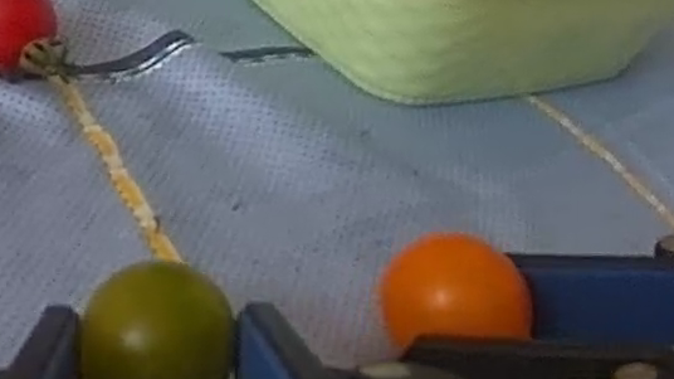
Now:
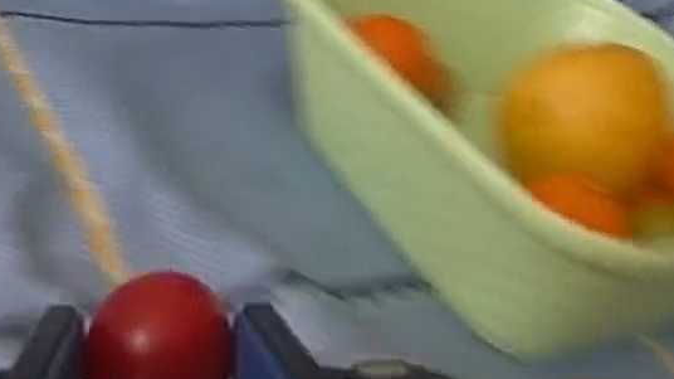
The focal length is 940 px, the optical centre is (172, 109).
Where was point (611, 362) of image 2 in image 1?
[491, 114]
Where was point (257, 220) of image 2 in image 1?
[153, 7]
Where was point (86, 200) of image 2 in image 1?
out of view
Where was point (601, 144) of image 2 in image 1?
out of view
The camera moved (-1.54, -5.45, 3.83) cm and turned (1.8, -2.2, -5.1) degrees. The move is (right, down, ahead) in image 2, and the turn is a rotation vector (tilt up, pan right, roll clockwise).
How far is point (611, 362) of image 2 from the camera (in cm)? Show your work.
Match in image 1: (491, 114)
Lens distortion: too large to triangulate
Depth by eye ≈ 24.1 cm
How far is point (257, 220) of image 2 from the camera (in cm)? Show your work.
Match in image 1: (153, 7)
Lens distortion: small
With the camera's turn undone = (153, 7) rotated by (-1.8, 2.2, 5.1) degrees = (197, 37)
Shift in y = 37 - 220 = -183 px
Pixels from centre = 37 - 109 = -72 px
Depth = (focal length · move down - pixels from centre · move ahead) / shift = (940 · (-5.45) - (-72) · 3.83) / (-183) = (-5123 - (-275.76)) / (-183) = -4847.24 / (-183) = 26.5 cm
